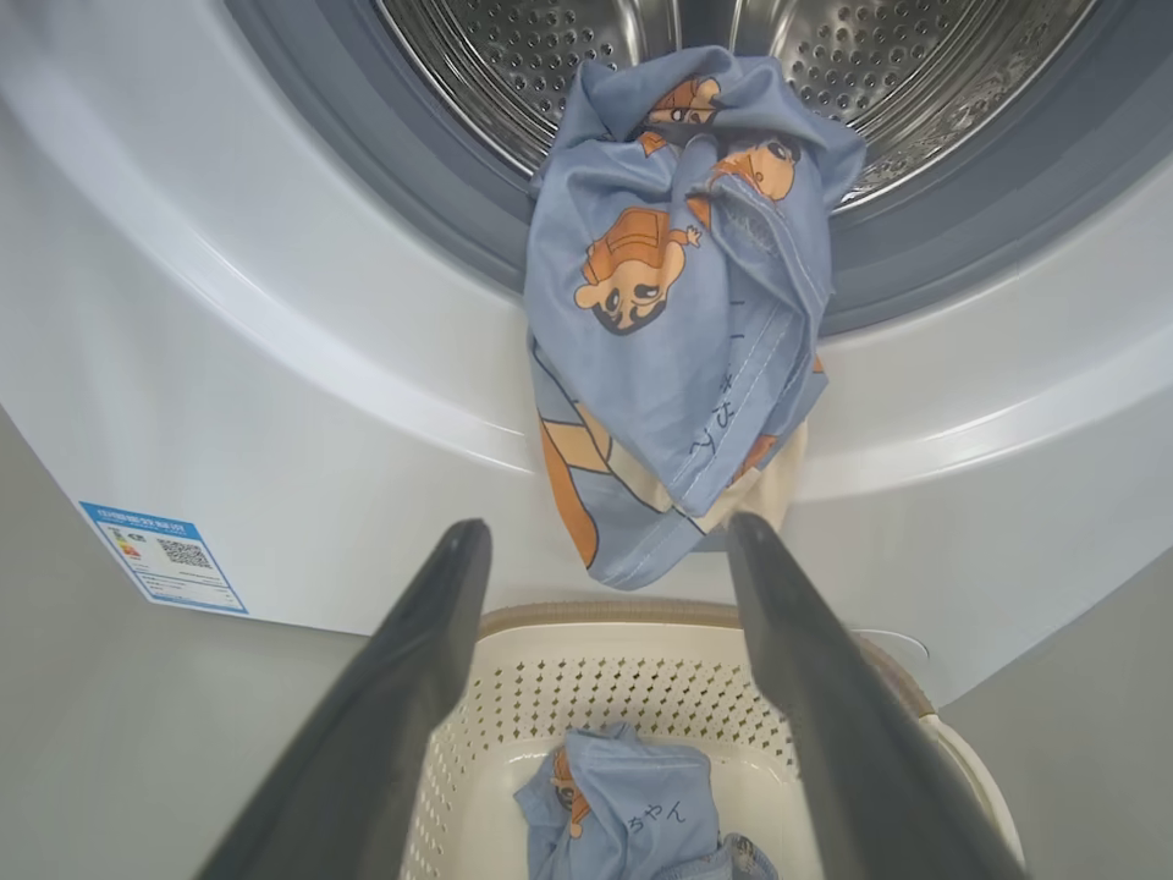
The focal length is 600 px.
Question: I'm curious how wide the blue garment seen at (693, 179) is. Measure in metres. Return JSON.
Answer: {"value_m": 0.101}

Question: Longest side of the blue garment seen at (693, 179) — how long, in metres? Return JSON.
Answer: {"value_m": 0.215}

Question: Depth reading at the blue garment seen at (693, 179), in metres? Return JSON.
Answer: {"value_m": 0.202}

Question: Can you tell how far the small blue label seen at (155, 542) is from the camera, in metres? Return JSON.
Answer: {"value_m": 0.337}

